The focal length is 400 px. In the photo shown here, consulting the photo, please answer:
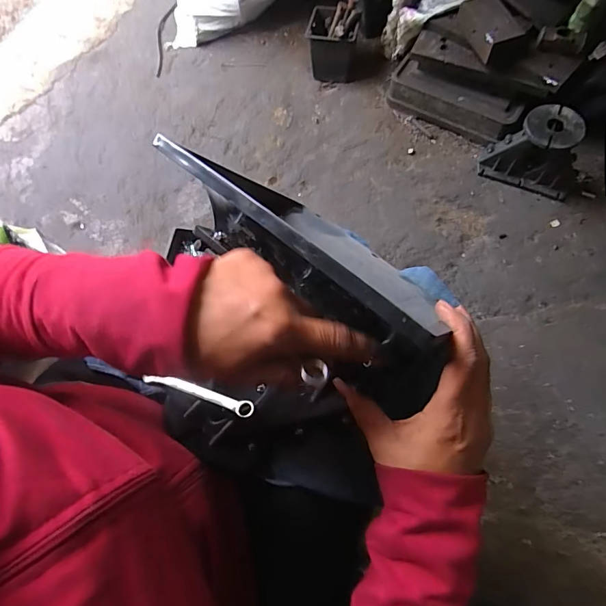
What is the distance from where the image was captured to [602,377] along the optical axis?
32.13 inches

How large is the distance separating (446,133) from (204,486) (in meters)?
1.054

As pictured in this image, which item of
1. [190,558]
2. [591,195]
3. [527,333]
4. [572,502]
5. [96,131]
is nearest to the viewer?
[190,558]

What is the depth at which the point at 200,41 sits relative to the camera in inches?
48.34

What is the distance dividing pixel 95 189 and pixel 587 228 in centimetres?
122.6

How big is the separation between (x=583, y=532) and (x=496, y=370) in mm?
308

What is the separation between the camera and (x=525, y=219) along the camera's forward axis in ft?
3.109

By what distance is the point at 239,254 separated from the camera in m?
0.265

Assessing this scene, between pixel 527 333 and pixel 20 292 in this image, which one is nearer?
pixel 20 292

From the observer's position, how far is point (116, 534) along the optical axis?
200 mm

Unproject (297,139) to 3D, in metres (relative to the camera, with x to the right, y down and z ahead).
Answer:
(-0.014, -0.442, 1.095)

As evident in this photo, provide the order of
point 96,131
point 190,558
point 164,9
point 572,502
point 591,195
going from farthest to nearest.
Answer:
1. point 164,9
2. point 96,131
3. point 591,195
4. point 572,502
5. point 190,558

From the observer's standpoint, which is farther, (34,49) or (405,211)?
(34,49)

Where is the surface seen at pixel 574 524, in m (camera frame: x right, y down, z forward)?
(0.484, 0.394, 0.719)

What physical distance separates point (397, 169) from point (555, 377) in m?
0.598

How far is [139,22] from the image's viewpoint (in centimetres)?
130.5

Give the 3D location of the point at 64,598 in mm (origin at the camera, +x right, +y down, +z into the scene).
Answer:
(-104, 128, 175)

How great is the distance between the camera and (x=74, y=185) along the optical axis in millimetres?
1081

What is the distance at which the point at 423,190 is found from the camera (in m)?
1.002

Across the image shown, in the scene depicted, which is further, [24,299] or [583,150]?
[583,150]

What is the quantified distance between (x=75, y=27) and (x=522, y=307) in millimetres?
1626

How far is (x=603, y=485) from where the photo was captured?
739 mm

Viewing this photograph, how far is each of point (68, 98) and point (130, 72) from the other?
7.88 inches
